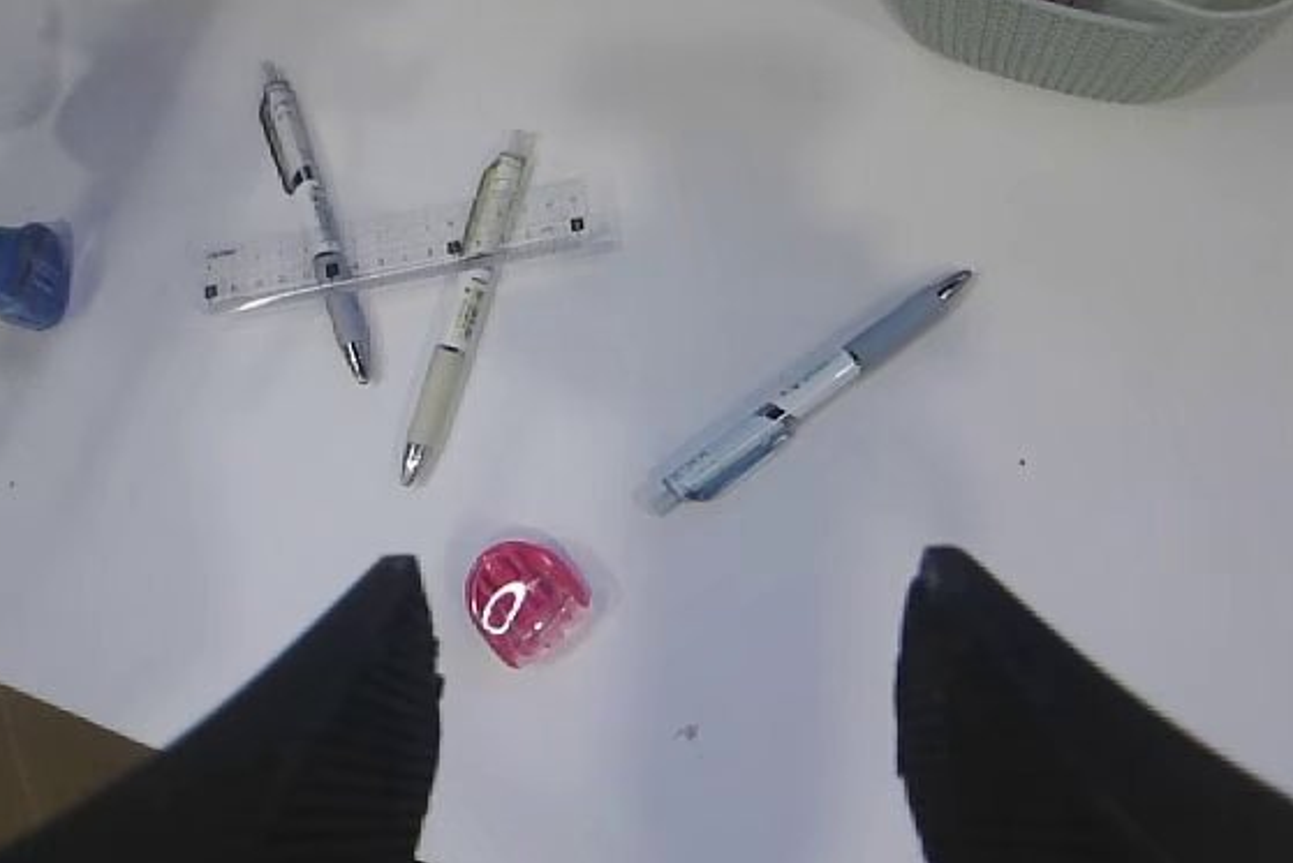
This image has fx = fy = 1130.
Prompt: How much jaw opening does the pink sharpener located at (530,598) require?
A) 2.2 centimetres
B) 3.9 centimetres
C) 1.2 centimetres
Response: B

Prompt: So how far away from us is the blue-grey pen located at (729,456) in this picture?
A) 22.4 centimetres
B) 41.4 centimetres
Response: B

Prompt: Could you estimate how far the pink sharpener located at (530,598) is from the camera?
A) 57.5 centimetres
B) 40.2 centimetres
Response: B

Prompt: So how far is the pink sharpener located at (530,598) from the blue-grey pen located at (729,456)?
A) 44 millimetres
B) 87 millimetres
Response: B

